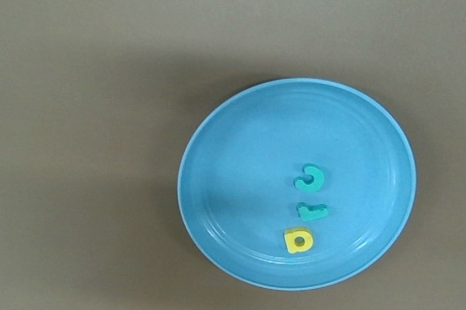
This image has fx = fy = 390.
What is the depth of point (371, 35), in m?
0.291
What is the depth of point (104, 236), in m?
0.393
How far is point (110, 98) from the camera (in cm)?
32.9
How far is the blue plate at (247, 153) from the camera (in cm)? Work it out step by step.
Real size ~ 19.4 cm
Edge pixels: (178, 183), (415, 183)
Size in the image = 415 - 178 = 237 px
Distance from the camera = focal length * real size / size in the image = 390 * 19.4 / 237 = 31.9 cm
